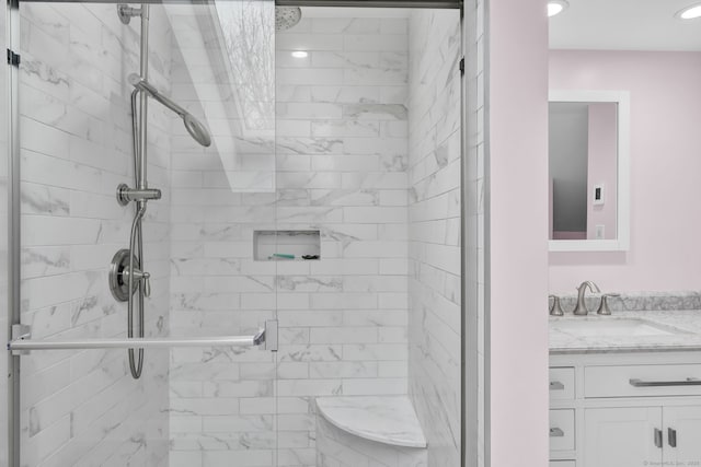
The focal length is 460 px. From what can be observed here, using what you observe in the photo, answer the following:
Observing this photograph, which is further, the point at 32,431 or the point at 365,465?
the point at 365,465

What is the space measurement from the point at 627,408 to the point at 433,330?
772 mm

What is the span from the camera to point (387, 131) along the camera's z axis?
2.34m

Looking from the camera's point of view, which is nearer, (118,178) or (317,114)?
(118,178)

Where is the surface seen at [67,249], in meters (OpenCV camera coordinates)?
(-0.77, 0.04, 1.24)

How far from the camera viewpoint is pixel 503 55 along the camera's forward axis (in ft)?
3.54

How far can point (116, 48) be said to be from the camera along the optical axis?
124cm

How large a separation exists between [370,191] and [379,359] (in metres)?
0.84

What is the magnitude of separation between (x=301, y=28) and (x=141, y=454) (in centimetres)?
184

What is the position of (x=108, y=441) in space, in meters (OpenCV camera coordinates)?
(-0.66, 0.57, 1.25)

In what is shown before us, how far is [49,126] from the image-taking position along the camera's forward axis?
1.26 metres

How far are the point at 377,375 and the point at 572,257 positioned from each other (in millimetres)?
1174

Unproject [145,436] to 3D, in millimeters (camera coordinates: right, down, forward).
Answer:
(-556, 552, 1239)

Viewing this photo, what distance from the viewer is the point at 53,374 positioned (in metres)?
1.25

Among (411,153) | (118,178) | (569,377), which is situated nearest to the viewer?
(118,178)

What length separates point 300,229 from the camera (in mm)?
1794

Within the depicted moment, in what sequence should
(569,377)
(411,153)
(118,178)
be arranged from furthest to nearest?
(411,153) > (569,377) > (118,178)

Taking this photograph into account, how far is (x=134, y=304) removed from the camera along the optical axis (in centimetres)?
125

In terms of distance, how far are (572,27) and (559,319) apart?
4.53 feet

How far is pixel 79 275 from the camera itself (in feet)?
4.10

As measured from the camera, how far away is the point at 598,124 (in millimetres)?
2354

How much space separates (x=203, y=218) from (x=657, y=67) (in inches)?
96.0

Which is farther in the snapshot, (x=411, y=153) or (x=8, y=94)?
(x=411, y=153)
